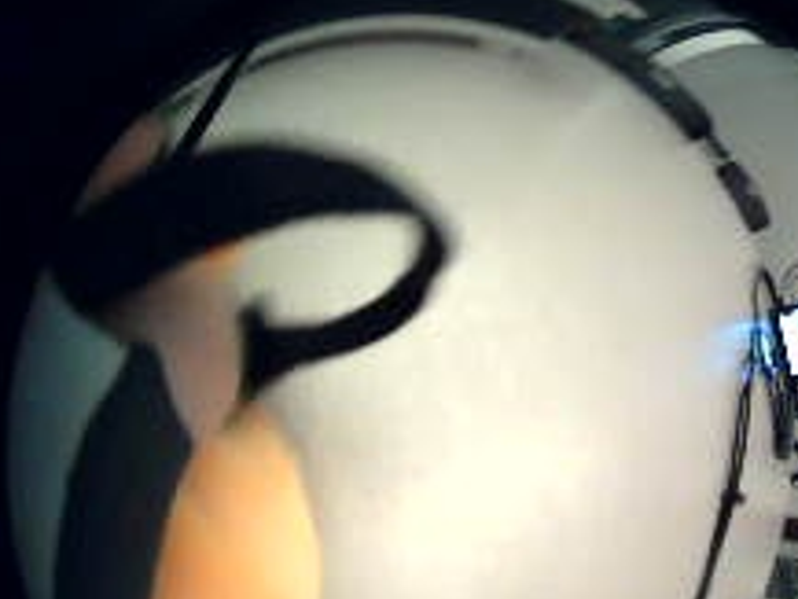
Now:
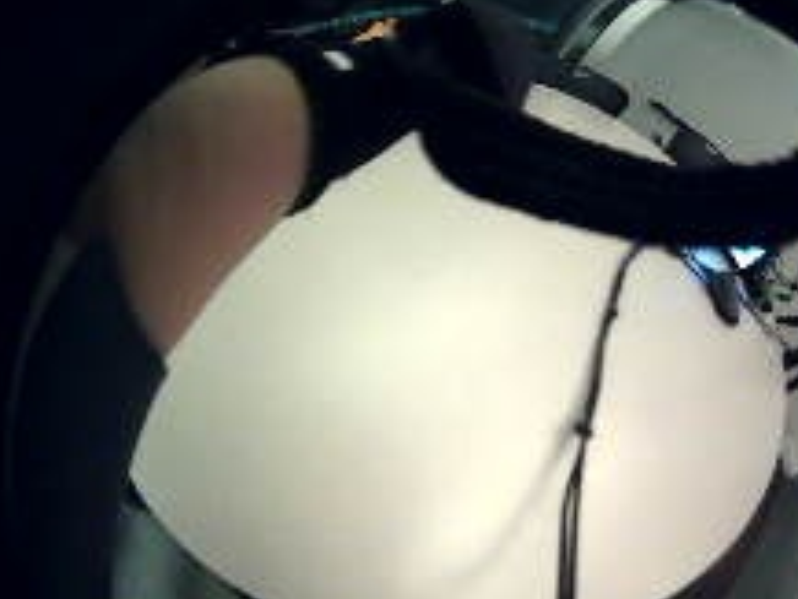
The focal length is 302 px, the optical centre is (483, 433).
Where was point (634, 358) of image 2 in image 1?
[733, 559]
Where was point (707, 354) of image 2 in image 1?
[768, 509]
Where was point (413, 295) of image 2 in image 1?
[574, 580]
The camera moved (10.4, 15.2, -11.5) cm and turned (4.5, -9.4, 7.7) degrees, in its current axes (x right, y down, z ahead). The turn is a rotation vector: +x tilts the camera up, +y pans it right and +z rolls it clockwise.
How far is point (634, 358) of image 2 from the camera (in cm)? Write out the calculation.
In image 1: (733, 559)
Lens distortion: too large to triangulate
Estimated depth ≈ 24.5 cm
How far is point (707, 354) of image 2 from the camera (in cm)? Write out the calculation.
In image 1: (768, 509)
Lens distortion: too large to triangulate
Estimated depth ≈ 28.8 cm
